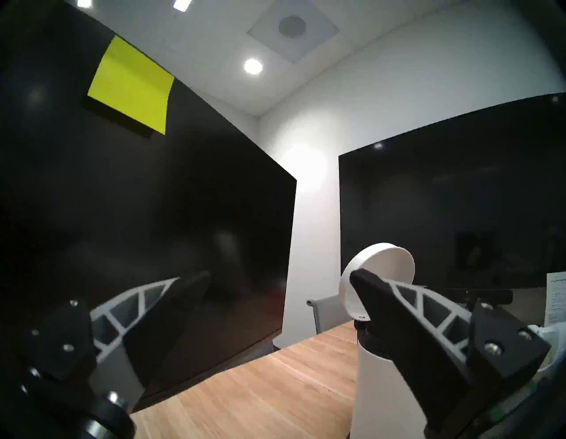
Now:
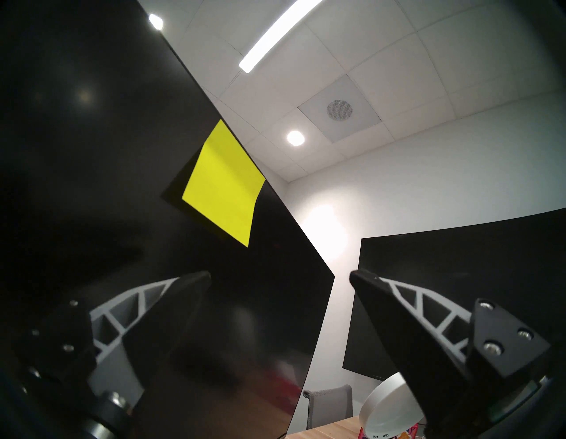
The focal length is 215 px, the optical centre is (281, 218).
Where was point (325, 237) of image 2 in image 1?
[304, 164]
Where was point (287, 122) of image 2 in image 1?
[240, 51]
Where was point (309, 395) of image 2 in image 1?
[313, 304]
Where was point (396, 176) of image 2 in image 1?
[364, 85]
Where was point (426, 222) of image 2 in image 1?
[399, 126]
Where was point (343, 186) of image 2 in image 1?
[313, 107]
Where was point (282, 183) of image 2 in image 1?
[249, 118]
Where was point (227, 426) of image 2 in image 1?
[203, 308]
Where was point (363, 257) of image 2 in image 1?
[343, 173]
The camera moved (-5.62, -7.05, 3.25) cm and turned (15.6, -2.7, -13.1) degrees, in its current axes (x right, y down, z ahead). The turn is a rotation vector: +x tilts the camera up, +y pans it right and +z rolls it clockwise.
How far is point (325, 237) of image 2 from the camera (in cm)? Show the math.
Match in image 1: (304, 164)
Lens distortion: small
Corrected for the turn = (304, 164) rotated by (-15.6, 2.7, 13.1) degrees = (318, 231)
Parallax in x = 318 - 325 = -7 px, too small to triangulate
Depth: about 218.8 cm
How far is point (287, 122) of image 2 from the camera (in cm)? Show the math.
Match in image 1: (240, 51)
Lens distortion: too large to triangulate
Depth: about 231.8 cm
